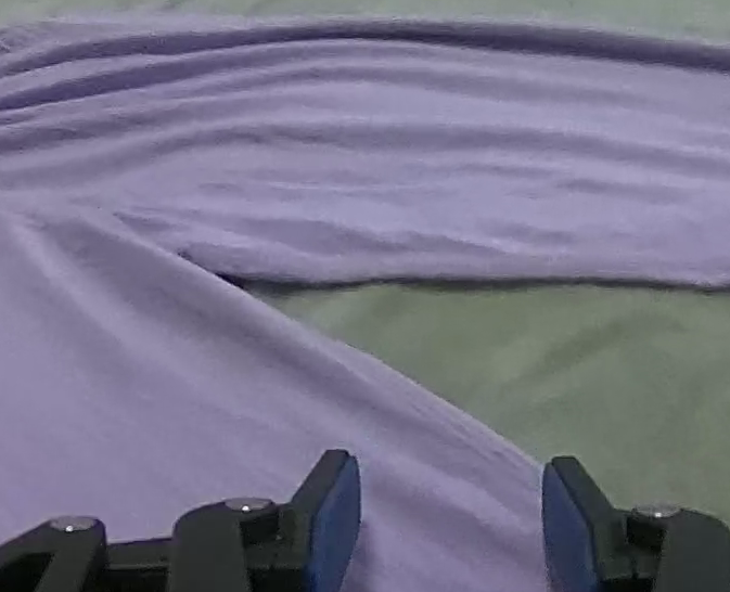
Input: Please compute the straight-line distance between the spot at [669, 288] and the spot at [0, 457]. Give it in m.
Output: 0.181
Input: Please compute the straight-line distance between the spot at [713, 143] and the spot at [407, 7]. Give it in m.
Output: 0.153
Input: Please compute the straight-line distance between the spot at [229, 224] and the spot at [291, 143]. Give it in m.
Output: 0.044
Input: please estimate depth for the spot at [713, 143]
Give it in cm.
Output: 24.7
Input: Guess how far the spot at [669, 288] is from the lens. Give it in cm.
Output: 20.4
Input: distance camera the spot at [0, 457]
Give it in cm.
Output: 18.9
